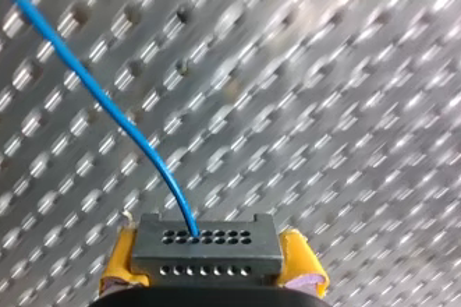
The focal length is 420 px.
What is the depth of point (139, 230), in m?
0.124
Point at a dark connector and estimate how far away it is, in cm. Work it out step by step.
Pixel: (205, 244)
Opposite edges: (131, 249), (280, 249)
Apparent size = 280 - 131 = 149 px
Physical size ~ 4.2 cm
Distance from the camera = focal length * physical size / apparent size = 420 * 4.2 / 149 = 11.8 cm
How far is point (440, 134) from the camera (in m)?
0.204
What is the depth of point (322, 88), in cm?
18.5
